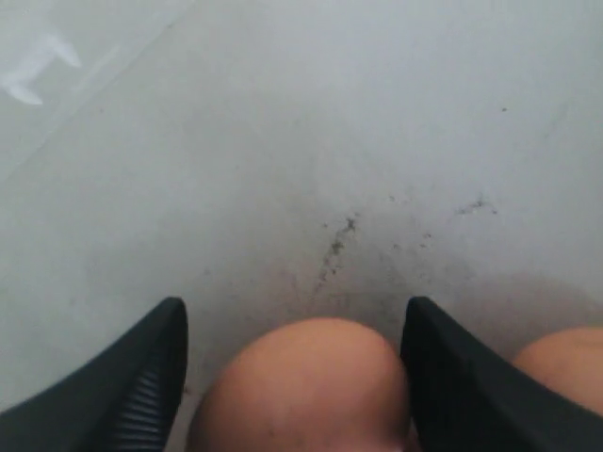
How far is it from the fingertips to the brown egg at pixel [318, 385]? Roughly is fine. Write numbers in words.
Three centimetres.
